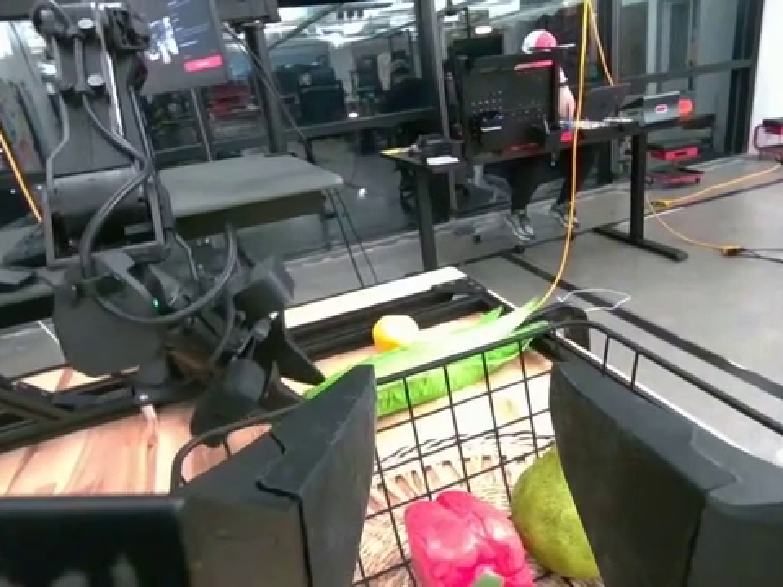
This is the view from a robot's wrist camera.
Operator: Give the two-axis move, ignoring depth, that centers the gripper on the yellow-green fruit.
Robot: right 6.3 cm; down 17.7 cm
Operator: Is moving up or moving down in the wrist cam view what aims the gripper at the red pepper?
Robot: down
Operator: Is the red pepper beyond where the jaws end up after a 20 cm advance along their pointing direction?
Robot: no
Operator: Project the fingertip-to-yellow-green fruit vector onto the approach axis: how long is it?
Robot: about 15.5 cm
